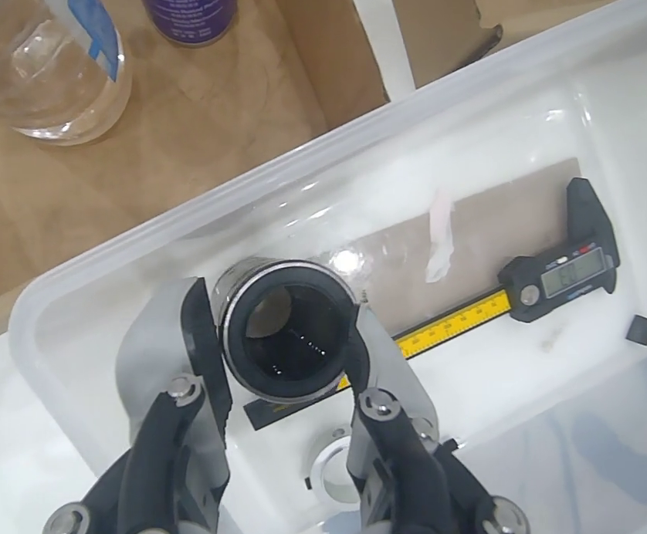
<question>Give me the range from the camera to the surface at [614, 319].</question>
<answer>24.6 cm</answer>
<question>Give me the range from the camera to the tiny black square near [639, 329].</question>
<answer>24.5 cm</answer>
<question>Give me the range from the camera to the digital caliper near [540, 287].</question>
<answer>21.3 cm</answer>
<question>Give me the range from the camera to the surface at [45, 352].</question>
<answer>9.4 cm</answer>
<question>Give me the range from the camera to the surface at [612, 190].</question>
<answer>24.1 cm</answer>
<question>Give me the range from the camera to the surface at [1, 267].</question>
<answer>16.9 cm</answer>
